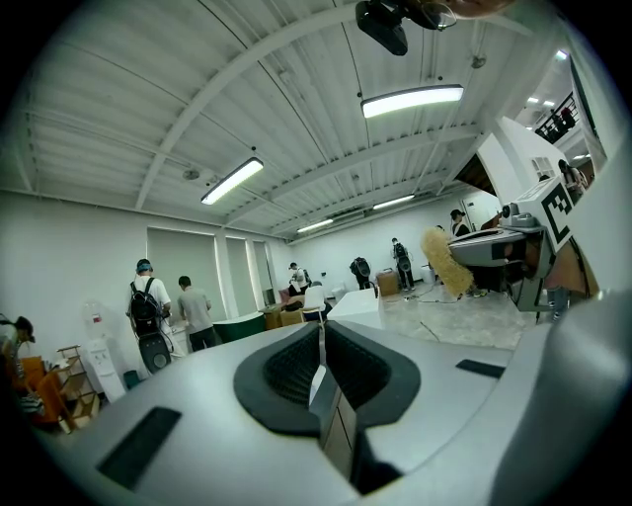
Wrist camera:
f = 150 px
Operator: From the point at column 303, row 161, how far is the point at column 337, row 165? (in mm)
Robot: ~527 mm
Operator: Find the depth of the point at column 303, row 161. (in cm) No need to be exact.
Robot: About 203 cm.
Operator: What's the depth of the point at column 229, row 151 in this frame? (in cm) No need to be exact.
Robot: 147 cm, roughly.
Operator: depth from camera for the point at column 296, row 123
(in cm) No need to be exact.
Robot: The depth is 134 cm.
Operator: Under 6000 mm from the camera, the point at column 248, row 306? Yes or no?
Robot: yes
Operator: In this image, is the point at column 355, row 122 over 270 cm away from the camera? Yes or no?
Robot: no
